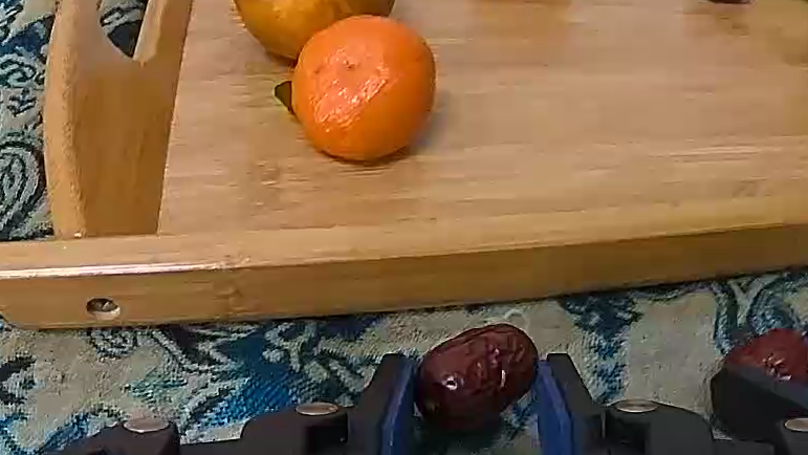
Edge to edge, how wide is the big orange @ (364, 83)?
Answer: That'd be about 4 cm.
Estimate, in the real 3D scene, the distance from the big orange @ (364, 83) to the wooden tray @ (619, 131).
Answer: 9 cm
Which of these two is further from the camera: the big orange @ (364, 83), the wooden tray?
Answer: The wooden tray is deeper.
